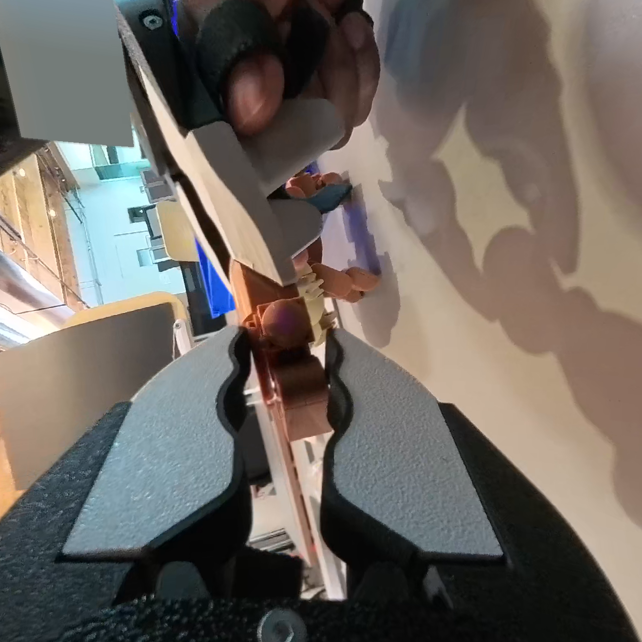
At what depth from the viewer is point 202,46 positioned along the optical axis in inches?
5.44

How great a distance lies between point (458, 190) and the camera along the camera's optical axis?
0.639ft

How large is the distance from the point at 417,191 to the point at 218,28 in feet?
0.408

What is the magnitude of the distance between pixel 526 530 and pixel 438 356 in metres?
0.168

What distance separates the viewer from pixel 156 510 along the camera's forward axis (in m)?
0.062

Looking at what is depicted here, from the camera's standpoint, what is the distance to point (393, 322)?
0.890 ft

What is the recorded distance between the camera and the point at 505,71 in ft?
0.529

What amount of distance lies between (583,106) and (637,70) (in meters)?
0.016

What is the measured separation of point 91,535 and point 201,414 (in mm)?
32

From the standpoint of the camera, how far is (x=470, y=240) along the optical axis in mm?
191

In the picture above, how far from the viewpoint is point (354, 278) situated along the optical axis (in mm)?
270

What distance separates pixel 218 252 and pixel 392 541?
146 millimetres

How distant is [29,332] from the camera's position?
13.056 ft

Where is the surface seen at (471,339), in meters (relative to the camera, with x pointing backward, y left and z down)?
(-0.199, -0.072, 0.012)

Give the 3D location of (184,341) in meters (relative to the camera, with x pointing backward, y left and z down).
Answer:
(-0.687, 0.249, 0.043)

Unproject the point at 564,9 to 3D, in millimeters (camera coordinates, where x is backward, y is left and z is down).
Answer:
(-139, -72, -92)

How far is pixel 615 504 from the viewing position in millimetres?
141

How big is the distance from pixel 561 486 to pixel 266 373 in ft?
0.428
